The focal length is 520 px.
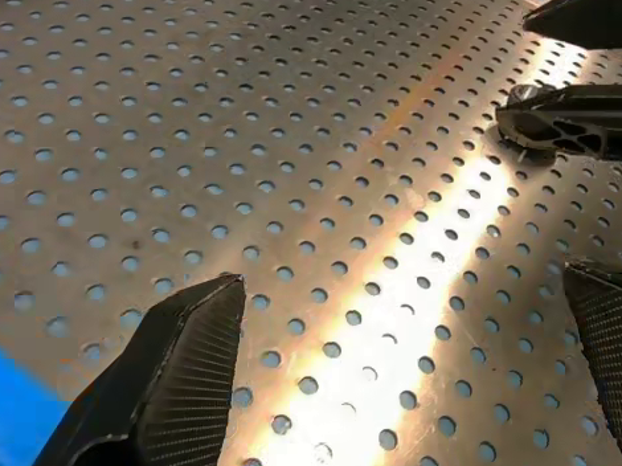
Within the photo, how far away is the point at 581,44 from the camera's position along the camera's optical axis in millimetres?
224

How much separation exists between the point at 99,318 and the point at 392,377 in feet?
0.324

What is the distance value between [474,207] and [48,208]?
173mm

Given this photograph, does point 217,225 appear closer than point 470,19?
Yes

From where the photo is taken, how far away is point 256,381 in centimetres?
17.0

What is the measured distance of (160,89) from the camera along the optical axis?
9.53 inches

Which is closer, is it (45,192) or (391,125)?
(45,192)

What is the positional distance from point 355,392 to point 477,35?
0.250m

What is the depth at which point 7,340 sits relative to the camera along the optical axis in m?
0.167

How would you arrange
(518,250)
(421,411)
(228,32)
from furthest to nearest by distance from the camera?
(228,32) > (518,250) > (421,411)

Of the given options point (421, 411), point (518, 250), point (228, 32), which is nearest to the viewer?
point (421, 411)

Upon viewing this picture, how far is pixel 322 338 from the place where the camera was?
0.600ft

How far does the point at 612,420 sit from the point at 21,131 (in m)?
0.224

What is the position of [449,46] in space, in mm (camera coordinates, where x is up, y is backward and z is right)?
(113, -307, 84)

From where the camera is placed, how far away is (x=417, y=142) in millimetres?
249

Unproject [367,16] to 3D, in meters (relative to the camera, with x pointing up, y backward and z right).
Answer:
(0.130, -0.308, 0.034)

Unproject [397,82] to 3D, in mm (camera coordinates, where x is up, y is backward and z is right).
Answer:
(80, -274, 46)

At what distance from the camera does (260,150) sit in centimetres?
23.3

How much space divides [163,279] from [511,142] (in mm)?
183

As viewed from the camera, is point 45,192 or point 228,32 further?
point 228,32

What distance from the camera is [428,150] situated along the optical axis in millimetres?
247

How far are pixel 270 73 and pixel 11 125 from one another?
0.116 meters

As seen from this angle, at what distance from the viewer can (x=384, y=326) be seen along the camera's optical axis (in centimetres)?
19.0
